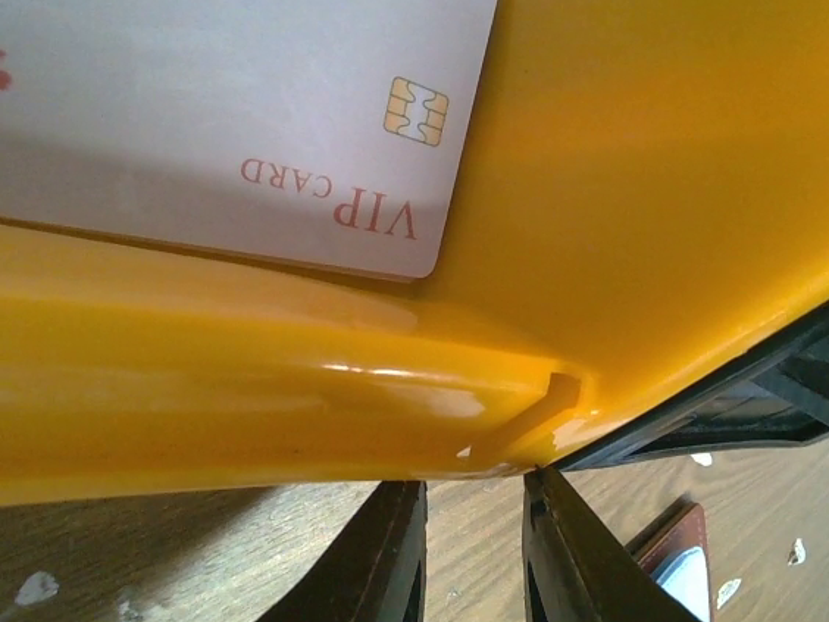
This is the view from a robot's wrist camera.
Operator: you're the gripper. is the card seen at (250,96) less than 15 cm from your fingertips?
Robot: Yes
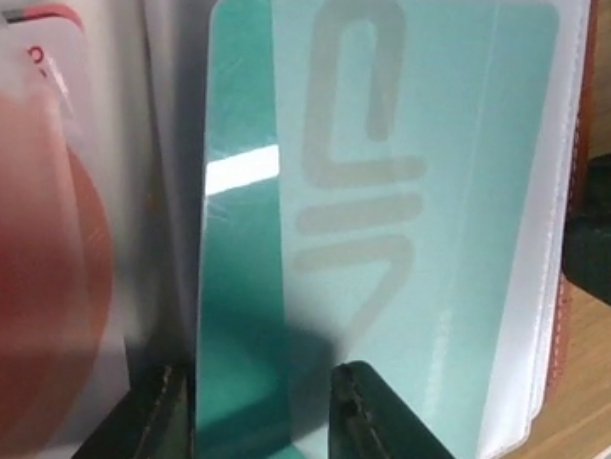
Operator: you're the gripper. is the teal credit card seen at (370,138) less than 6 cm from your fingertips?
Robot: Yes
